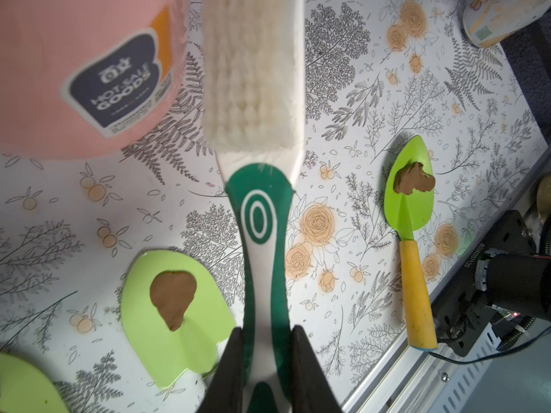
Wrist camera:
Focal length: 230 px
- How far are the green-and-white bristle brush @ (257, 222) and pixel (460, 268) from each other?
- 13.6 inches
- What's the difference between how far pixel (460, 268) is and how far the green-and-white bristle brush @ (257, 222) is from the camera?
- 9.2 inches
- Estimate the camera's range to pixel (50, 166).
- 6.6 inches
